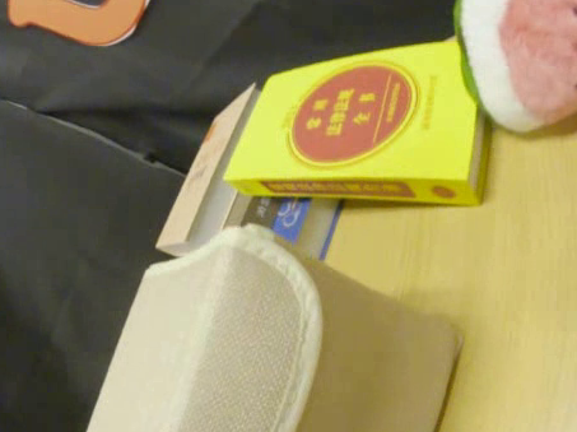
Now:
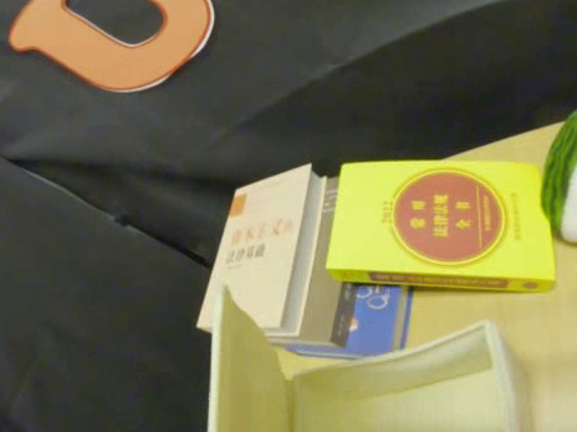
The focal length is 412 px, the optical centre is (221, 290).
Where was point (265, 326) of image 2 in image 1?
[180, 244]
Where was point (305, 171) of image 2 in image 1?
[251, 90]
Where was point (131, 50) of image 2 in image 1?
[98, 10]
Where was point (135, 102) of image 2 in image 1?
[121, 52]
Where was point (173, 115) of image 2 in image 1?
[154, 58]
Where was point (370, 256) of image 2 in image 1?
[261, 165]
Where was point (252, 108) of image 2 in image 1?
[217, 40]
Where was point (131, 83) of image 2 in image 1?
[110, 37]
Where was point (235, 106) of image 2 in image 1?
[200, 41]
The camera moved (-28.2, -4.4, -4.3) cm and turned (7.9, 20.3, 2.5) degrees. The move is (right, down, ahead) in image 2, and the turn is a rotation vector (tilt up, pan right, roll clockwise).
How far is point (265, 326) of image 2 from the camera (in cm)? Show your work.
Same point in image 1: (180, 244)
Lens distortion: too large to triangulate
Estimated depth ≈ 50.9 cm
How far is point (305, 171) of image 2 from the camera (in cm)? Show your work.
Same point in image 1: (251, 90)
Lens distortion: too large to triangulate
Estimated depth ≈ 58.1 cm
